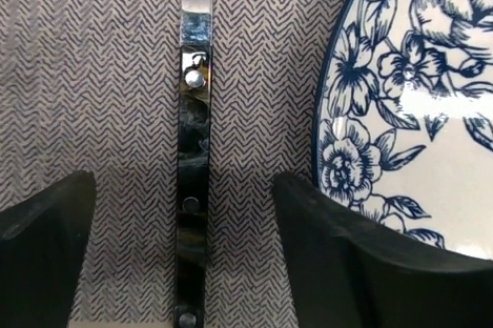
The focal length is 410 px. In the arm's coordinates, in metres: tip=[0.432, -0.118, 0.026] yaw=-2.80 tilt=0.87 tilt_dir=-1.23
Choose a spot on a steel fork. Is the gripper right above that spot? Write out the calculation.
Steel fork: at (193, 138)
Where the gripper would land: (182, 178)
Offset right in the image ≈ 0.004 m
Offset up in the image ≈ 0.014 m
Image right, in the arm's axes = (cos(yaw), sin(yaw)) = (cos(-2.80), sin(-2.80)) = (-0.942, -0.335)
Image up, in the arm's axes = (-sin(yaw), cos(yaw)) = (0.335, -0.942)
Move = offset right * image right + offset up * image up = 0.004 * (-0.942, -0.335) + 0.014 * (0.335, -0.942) = (0.001, -0.015) m
New position = tip + move = (0.432, -0.118) + (0.001, -0.015) = (0.433, -0.133) m
Distance to move = sqrt(0.001^2 + (-0.015)^2) = 0.015 m
Lined up (within 0.02 m)? 0.015 < 0.02, so yes
